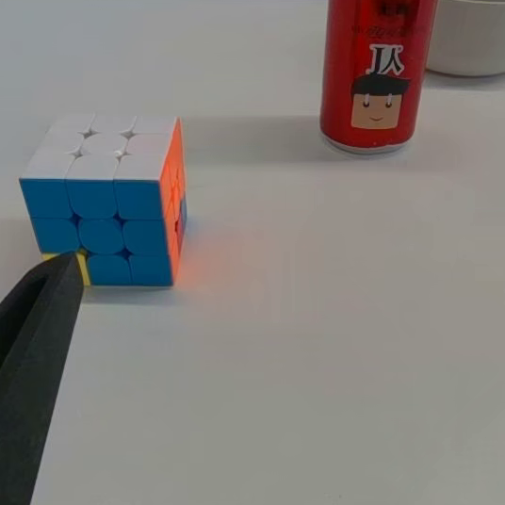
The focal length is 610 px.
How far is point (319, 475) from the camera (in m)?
0.202
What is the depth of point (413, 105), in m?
0.346
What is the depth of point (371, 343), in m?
0.247
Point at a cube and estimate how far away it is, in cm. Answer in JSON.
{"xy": [102, 182], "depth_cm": 23.5}
